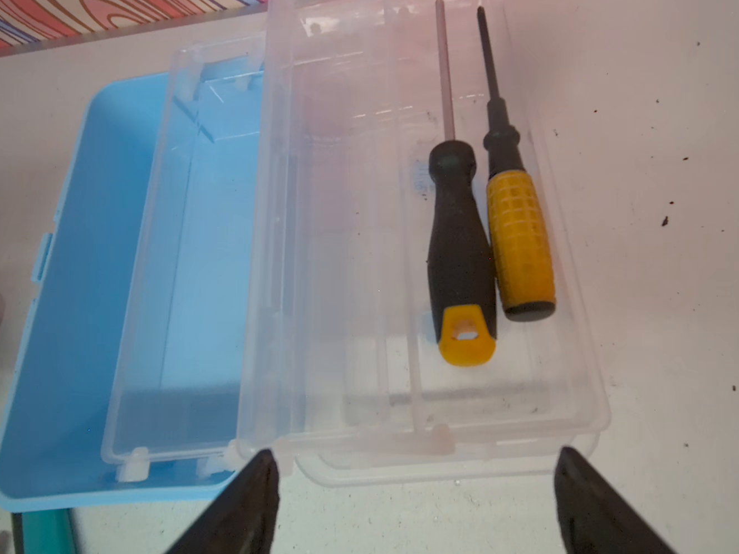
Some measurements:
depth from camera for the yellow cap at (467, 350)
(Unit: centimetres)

roughly 13.0 centimetres

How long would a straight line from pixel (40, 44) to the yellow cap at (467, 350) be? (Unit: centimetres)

roughly 64.2 centimetres

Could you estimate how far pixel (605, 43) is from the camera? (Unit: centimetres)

roughly 29.1 centimetres

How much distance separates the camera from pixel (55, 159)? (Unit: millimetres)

roughly 407 millimetres

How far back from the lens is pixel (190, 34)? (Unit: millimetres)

roughly 417 millimetres

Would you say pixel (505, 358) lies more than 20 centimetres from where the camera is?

yes

